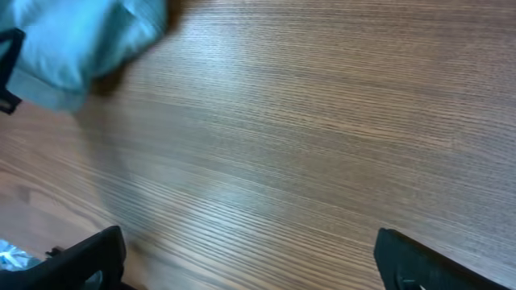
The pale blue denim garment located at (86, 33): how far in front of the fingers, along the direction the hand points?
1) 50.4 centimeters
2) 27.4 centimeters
2
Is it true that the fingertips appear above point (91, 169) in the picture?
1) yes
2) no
2
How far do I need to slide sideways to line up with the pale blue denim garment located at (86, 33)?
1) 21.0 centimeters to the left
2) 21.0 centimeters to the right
1
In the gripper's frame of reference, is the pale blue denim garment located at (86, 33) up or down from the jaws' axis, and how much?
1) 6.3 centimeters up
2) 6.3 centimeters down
1
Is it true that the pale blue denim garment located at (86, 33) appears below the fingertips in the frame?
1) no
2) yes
1
